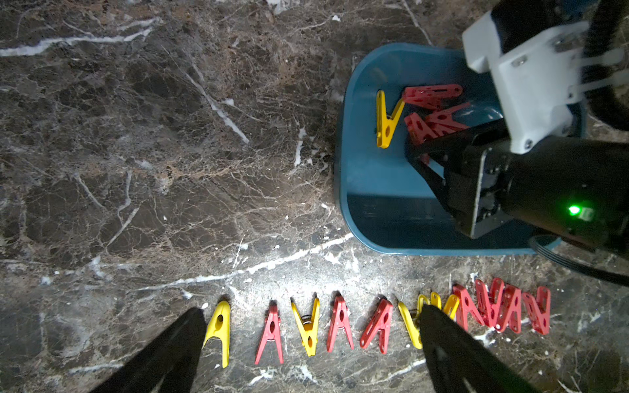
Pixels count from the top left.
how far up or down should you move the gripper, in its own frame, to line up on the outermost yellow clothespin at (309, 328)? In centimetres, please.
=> Down by 14.1 centimetres
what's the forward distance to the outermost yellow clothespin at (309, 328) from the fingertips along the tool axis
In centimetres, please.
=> 8.6 centimetres
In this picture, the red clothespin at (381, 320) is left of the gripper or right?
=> Right
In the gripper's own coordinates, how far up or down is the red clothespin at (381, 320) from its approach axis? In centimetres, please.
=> Down by 14.4 centimetres
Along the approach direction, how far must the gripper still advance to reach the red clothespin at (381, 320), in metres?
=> 0.096 metres
